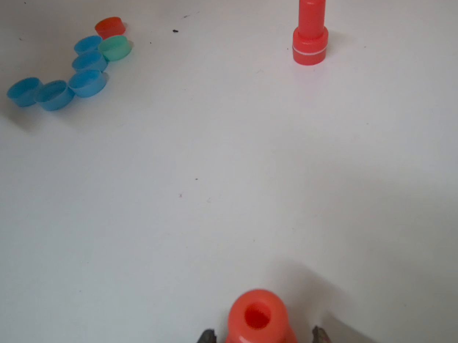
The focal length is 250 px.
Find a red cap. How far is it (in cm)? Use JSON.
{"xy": [311, 35], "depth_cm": 18.0}
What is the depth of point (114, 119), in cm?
18.5
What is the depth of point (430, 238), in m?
0.118
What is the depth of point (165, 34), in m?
0.244
